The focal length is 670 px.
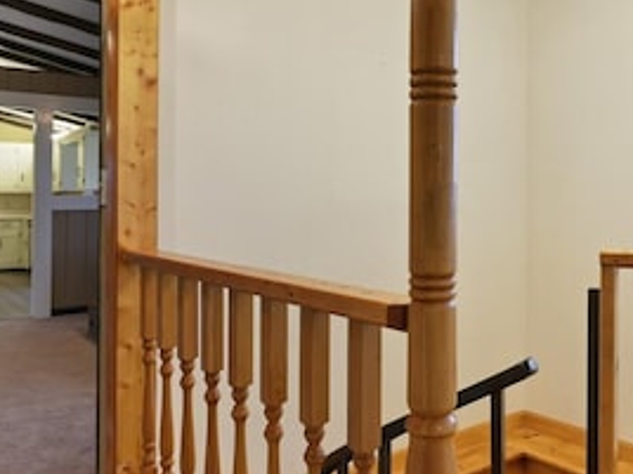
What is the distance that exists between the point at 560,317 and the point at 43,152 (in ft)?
18.5

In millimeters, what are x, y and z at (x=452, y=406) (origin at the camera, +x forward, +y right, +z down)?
(1023, 215, 263)

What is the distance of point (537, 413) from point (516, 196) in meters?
1.16

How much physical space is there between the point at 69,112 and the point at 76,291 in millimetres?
1837

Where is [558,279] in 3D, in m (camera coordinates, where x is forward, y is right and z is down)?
(3.31, 1.26, 0.22)

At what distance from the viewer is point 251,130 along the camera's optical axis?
106 inches

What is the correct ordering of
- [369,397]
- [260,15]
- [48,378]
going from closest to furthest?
[369,397]
[260,15]
[48,378]

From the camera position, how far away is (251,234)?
8.91ft

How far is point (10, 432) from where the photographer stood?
3.68 meters

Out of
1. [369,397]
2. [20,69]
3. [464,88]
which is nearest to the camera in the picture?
[369,397]

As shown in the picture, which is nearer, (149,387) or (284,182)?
(149,387)

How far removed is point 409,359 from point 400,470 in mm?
1988

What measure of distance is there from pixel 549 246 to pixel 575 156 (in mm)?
489

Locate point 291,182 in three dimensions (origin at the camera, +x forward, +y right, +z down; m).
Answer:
(2.79, -0.08, -0.22)

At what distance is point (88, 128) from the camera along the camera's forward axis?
8.90 metres

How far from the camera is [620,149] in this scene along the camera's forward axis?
2.96 m

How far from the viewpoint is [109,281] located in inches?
88.2

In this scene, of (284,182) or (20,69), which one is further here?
(20,69)

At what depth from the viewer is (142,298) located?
7.08ft

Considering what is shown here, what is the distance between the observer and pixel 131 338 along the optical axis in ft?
7.17

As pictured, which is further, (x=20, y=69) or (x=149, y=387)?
(x=20, y=69)

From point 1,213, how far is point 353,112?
9.73 metres

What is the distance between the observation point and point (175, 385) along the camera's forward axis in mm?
2435
